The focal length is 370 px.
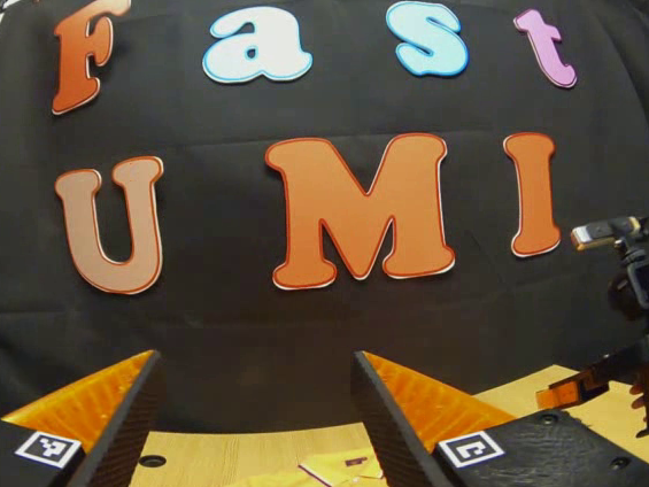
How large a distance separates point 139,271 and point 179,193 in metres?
0.202

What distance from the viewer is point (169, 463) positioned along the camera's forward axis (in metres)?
0.573

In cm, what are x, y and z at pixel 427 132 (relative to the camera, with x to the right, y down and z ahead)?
(23.8, -26.9, 76.2)

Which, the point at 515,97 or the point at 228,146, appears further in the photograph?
the point at 515,97

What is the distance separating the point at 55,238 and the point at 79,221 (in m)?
0.086

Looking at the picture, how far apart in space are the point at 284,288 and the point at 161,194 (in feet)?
1.076

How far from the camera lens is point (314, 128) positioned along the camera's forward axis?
2.364ft

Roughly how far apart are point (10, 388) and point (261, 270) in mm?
725

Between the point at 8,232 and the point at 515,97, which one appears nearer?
the point at 8,232

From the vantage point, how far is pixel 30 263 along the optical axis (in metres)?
0.636

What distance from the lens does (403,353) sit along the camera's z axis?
775 millimetres

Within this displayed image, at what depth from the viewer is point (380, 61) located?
2.431 ft

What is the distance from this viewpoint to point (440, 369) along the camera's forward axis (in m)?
0.794

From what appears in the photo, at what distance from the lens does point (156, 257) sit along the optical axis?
682 mm

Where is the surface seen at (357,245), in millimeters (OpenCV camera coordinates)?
(68, 5, 740)

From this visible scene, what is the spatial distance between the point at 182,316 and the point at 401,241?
1.575ft

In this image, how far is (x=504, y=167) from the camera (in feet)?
2.601

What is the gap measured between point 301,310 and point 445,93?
2.098 feet

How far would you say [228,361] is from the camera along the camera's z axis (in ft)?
2.343

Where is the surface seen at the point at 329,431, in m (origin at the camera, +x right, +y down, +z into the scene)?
(0.031, 0.488, 0.742)
